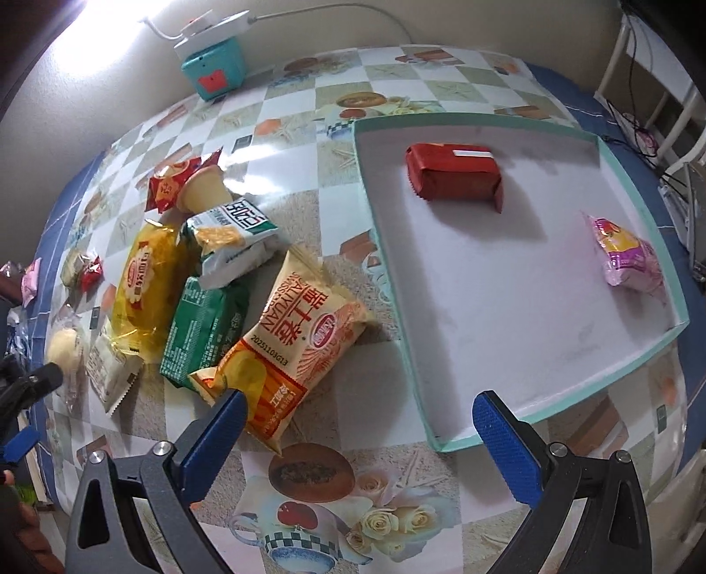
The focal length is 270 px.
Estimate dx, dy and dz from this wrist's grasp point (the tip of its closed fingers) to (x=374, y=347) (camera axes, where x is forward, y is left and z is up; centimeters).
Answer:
(2.9, -0.9, 1.5)

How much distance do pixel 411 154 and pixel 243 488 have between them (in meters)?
0.256

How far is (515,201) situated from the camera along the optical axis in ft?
0.580

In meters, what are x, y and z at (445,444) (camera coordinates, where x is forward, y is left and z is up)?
(0.118, -0.043, -0.066)

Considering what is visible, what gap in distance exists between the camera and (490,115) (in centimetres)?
17.4

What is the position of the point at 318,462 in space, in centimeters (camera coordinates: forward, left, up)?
(14.2, 2.3, -8.9)

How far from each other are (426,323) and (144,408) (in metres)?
0.223

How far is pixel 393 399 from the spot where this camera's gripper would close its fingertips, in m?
0.031

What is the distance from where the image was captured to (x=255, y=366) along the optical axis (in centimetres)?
12.1

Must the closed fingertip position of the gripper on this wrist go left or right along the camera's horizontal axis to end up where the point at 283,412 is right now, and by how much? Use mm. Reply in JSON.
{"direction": "left", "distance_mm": 37}

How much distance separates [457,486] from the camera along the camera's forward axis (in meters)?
0.129

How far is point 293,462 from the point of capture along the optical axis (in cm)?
14.2

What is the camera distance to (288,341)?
0.418 ft

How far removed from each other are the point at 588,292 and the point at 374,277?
167 mm

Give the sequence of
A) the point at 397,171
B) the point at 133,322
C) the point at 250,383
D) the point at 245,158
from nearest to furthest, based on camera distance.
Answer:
the point at 250,383, the point at 133,322, the point at 397,171, the point at 245,158

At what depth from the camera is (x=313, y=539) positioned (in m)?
0.125

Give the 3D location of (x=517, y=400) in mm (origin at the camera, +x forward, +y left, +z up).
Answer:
(140, -98, -55)

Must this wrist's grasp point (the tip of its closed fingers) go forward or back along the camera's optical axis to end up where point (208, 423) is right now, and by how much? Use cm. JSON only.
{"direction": "back", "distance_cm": 5.2}

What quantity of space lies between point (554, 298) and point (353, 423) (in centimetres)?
15.8

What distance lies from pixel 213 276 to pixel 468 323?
0.149 meters

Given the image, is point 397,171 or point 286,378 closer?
point 286,378

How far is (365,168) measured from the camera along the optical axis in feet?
0.626

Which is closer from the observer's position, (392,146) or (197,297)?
(197,297)

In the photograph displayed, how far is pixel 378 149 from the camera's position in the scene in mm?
195

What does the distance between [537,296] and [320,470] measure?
178 millimetres

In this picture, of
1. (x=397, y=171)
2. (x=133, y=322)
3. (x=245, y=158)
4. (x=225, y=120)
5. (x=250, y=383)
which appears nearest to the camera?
(x=250, y=383)

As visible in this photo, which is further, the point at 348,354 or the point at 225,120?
the point at 225,120
